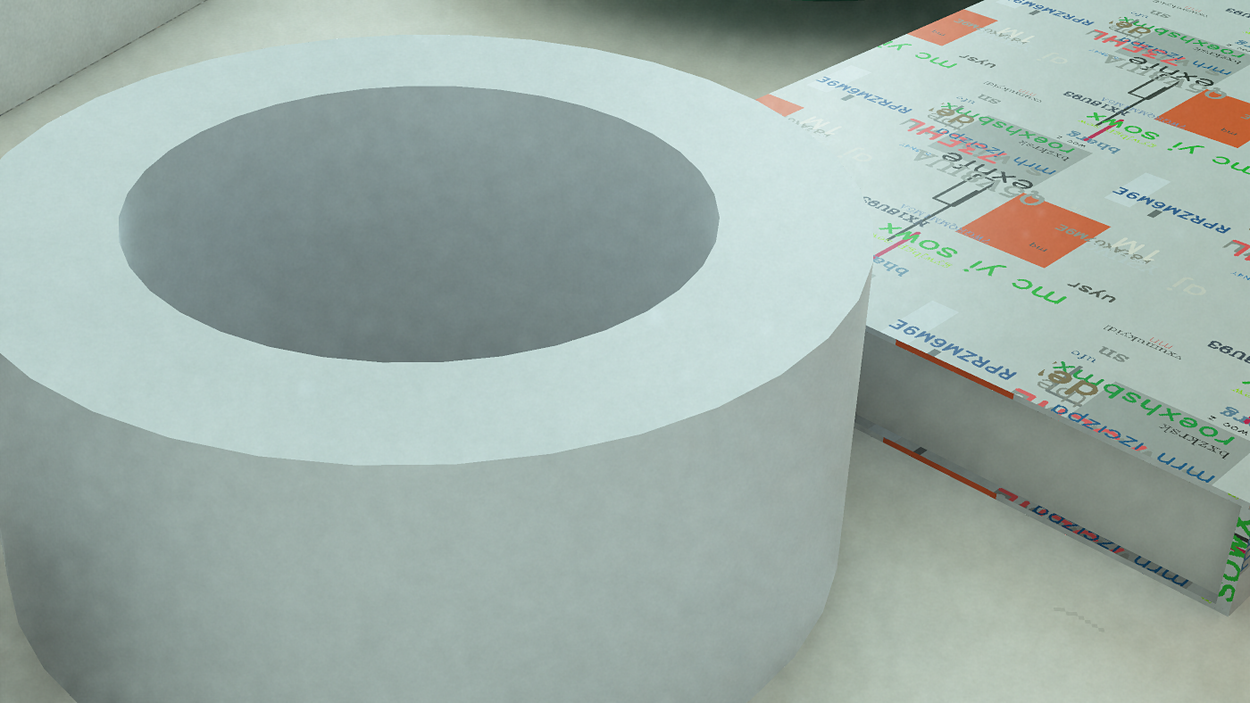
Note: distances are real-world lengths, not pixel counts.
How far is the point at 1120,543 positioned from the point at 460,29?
21.4 centimetres

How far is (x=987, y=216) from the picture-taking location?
302 mm

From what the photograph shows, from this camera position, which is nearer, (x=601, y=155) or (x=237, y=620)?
(x=237, y=620)

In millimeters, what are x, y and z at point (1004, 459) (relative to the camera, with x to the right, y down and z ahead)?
(55, 16, 265)

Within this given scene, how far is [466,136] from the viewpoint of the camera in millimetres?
271

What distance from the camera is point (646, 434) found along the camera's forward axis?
193 mm

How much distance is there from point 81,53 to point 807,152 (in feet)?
0.637

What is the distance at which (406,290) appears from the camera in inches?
11.20

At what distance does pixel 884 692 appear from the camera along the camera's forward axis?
0.756ft

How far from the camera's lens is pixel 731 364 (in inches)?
8.06

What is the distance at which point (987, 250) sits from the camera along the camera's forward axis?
292 millimetres

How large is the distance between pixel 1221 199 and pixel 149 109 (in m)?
0.176

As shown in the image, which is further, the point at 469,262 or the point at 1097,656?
the point at 469,262

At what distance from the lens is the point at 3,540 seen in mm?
229

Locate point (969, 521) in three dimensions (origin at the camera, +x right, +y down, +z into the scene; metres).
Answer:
(0.049, 0.024, 0.262)

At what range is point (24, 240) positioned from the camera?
0.224 meters

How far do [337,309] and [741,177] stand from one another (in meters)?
0.072

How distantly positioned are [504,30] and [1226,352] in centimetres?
19.9

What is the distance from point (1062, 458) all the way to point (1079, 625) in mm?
26

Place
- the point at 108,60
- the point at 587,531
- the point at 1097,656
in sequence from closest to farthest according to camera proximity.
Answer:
the point at 587,531 → the point at 1097,656 → the point at 108,60

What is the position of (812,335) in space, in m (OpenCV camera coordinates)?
(0.022, -0.002, 0.211)

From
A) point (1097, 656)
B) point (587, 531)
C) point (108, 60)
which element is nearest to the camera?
point (587, 531)

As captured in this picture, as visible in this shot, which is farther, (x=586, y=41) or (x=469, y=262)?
(x=586, y=41)
